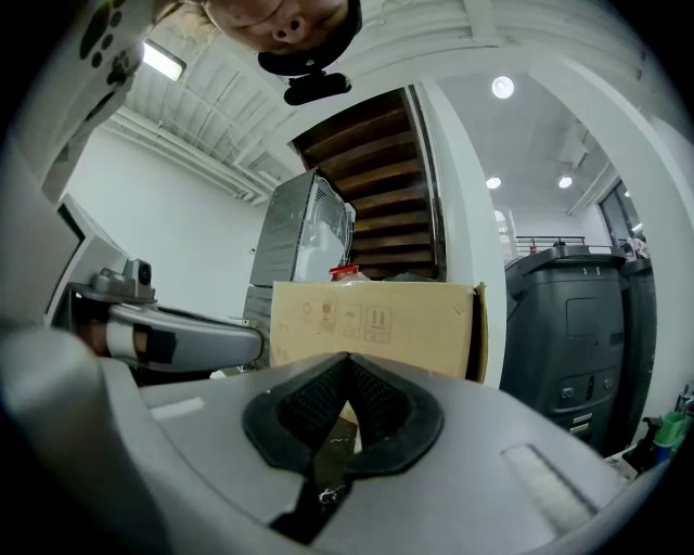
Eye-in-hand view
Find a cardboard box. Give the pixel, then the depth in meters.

(369, 325), 0.30 meters

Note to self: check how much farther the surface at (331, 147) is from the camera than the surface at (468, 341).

roughly 1.24 meters

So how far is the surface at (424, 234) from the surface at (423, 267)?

roughly 0.51 meters

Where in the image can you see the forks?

forks not visible

